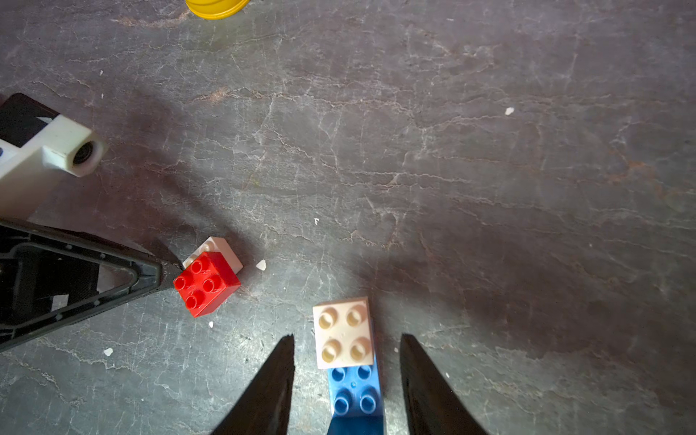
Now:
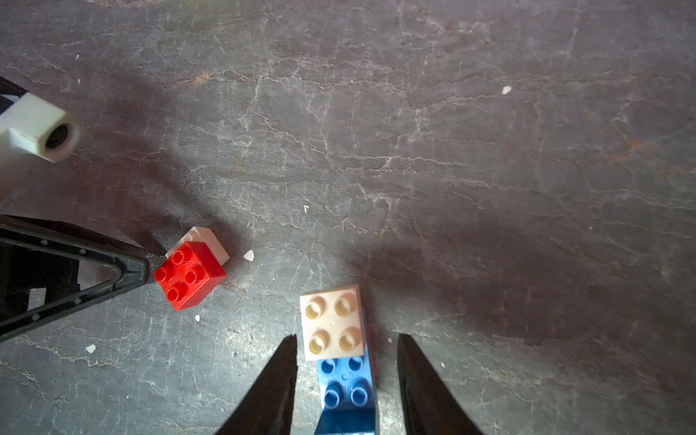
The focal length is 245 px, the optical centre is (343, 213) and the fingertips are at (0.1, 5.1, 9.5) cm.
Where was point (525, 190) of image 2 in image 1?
[527, 207]
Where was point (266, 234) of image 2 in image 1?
[278, 245]
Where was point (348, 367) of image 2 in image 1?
[357, 376]
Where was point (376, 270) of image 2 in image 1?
[383, 281]
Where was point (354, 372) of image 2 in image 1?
[363, 381]
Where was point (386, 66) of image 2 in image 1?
[394, 86]
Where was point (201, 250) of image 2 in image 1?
[217, 260]
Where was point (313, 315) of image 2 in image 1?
[326, 325]
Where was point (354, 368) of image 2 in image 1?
[363, 376]
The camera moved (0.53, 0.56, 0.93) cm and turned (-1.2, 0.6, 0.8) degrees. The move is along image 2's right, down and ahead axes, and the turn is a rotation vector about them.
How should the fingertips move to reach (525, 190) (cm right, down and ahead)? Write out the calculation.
Same point in image 1: (527, 207)
Lens distortion: small
With the camera's turn undone = (527, 207) rotated by (1.2, -0.6, -0.8) degrees = (523, 199)
Disparity in y = 199 − 190 = 9 px, too small to triangulate
Depth ≈ 18.1 cm
Right of the camera = (x − centre x) × depth ÷ focal length = (525 − 343) × 18.1 ÷ 245 = 13.4 cm
Down from the camera = (y − centre y) × depth ÷ focal length = (190 − 213) × 18.1 ÷ 245 = -1.7 cm
From the fingertips = (right, down, depth) − fingertips = (13.4, -1.7, 18.1) − (0.1, 5.1, 9.5) = (13.3, -6.8, 8.6) cm
Is that point where the fingertips would close? no
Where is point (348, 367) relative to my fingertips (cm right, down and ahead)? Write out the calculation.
Same point in image 1: (357, 376)
Lens distortion: small
With the camera's turn undone = (357, 376) rotated by (1.2, -0.6, -0.8) degrees = (356, 368)
Disparity in x = 356 − 348 = 8 px, too small to triangulate
Depth ≈ 13.9 cm
Right of the camera ≈ 0.3 cm
Down from the camera ≈ 8.2 cm
From the fingertips = (right, down, depth) − fingertips = (0.3, 8.2, 13.9) − (0.1, 5.1, 9.5) = (0.2, 3.1, 4.4) cm
Is that point where the fingertips would close? no
